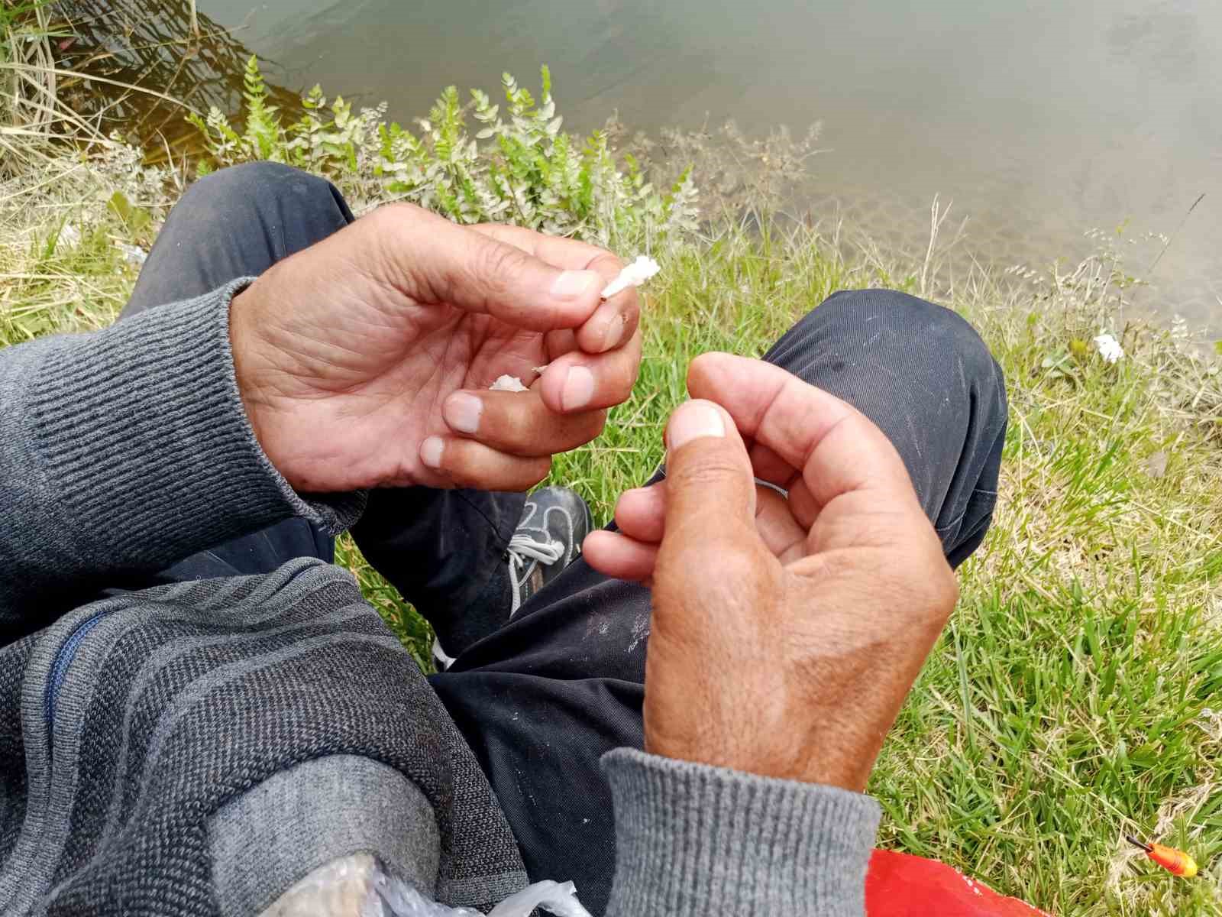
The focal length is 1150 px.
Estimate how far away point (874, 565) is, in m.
0.416
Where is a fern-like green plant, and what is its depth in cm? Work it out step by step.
Pixel: (464, 160)
Edges: (193, 116), (696, 205)
Size in pixels = sqrt((696 - 193)^2 + (205 - 116)^2) = 511 px
Physical size ≈ 50.1 cm
Depth = focal length * physical size / size in pixels = 1150 * 50.1 / 511 = 112.7 cm
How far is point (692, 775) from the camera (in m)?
0.377
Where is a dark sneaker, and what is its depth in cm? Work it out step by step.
Pixel: (541, 548)
Edges: (443, 670), (577, 494)
Size in pixels = sqrt((577 - 443)^2 + (670 - 494)^2) = 221 px
Physical size ≈ 15.3 cm
Depth = focal length * physical size / size in pixels = 1150 * 15.3 / 221 = 79.6 cm
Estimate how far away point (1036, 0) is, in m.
1.482
